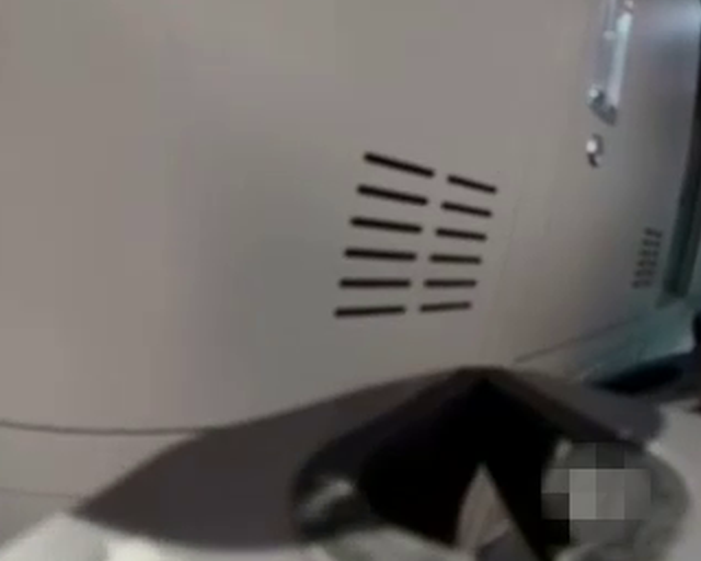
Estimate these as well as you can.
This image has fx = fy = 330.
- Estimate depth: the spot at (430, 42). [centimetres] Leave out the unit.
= 9.5
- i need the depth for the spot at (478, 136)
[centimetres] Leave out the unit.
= 11.7
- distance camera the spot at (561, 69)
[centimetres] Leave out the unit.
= 12.0
